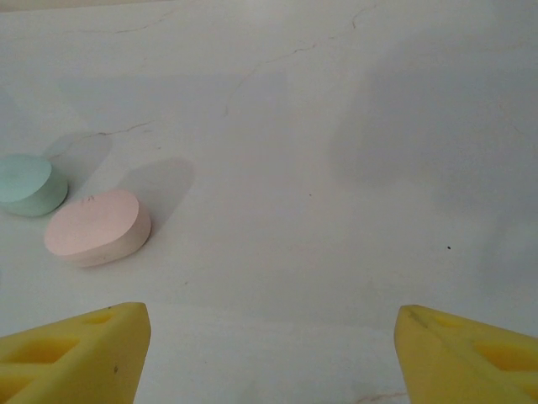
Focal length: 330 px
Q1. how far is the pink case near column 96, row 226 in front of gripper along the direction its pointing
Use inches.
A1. 3.7 inches.

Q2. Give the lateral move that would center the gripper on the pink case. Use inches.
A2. 4.0 inches left.

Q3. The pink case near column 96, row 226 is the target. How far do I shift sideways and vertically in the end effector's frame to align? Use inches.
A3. 4.0 inches left, 1.1 inches down.

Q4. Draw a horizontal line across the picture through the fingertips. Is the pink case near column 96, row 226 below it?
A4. No.

